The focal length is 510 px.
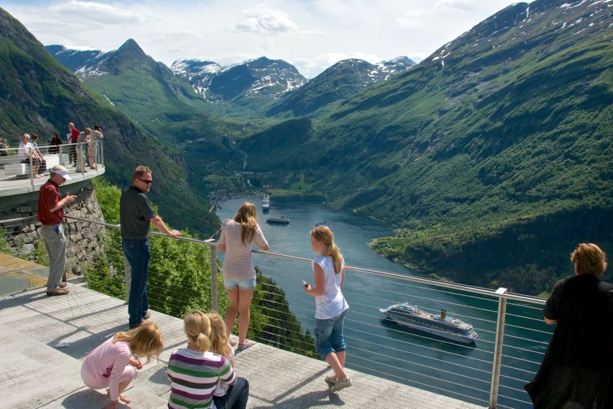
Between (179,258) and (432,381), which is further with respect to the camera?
(432,381)

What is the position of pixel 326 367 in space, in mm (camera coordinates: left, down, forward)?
(-246, 1991, 6238)

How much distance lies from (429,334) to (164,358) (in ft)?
226

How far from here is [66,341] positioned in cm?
664

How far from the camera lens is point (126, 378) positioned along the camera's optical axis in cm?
457

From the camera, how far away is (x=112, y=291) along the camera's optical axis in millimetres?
22009

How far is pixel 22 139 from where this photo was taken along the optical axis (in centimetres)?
1865

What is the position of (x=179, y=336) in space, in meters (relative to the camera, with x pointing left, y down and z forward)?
(1.73, 1.81, 7.03)

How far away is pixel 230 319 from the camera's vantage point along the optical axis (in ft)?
20.6

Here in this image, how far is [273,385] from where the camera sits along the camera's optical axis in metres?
5.81

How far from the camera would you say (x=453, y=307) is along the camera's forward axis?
7586cm

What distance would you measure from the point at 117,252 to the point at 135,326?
20075 millimetres

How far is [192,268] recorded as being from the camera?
104 ft

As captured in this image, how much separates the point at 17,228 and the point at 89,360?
11.9 meters

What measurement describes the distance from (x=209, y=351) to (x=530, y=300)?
10.4 feet

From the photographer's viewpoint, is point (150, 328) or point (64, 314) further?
point (64, 314)

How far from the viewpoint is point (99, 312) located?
25.3ft

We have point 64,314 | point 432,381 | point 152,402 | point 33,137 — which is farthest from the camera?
point 432,381

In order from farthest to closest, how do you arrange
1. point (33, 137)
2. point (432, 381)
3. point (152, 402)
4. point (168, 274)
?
1. point (432, 381)
2. point (168, 274)
3. point (33, 137)
4. point (152, 402)

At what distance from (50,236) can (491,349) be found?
222ft

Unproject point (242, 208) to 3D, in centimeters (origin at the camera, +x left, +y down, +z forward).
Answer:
(75, 5, 603)

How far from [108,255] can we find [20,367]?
19771 mm
